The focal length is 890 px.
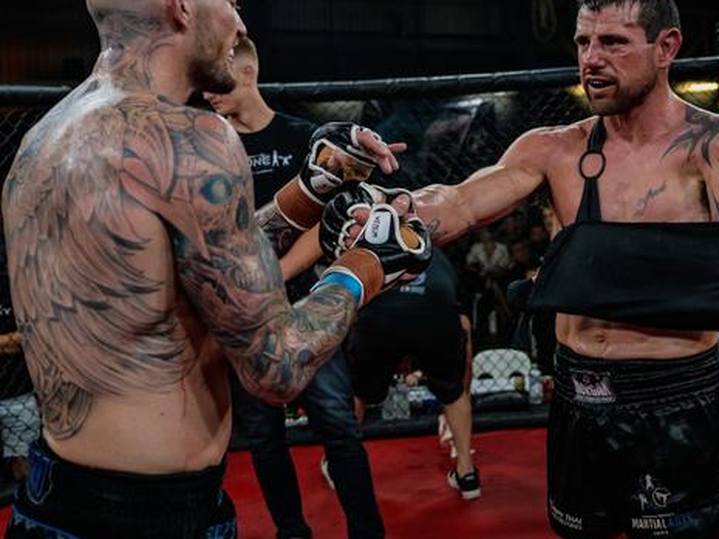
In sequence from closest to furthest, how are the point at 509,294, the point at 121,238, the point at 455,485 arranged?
the point at 121,238 → the point at 509,294 → the point at 455,485

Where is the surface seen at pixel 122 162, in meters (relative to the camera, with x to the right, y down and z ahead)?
(-0.31, -0.14, 1.16)

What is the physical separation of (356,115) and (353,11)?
13.6 ft

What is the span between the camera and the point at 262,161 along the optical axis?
272 centimetres

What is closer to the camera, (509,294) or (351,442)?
(509,294)

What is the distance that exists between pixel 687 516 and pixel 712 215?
0.58 metres

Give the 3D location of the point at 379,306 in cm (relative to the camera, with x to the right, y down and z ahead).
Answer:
(7, 13, 321)

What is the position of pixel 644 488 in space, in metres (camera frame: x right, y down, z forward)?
(0.55, 0.42, 1.69)

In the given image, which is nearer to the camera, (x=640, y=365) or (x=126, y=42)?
(x=126, y=42)

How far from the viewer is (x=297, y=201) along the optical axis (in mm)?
1799

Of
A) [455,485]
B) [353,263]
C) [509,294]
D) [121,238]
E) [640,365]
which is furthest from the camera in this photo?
[455,485]

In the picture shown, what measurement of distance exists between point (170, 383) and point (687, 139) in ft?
3.75

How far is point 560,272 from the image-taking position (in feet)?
5.77

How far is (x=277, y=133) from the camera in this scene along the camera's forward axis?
275 cm

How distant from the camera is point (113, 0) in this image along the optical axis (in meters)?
1.26

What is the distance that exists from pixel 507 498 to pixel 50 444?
7.81ft

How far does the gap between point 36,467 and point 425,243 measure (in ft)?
2.34

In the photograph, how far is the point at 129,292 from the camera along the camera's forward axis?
1.19 metres

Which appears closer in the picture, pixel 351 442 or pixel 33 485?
pixel 33 485

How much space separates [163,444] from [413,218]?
0.61 metres

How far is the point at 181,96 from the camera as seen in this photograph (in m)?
1.29

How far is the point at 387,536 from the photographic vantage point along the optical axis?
3051mm

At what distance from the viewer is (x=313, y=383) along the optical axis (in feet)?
8.63
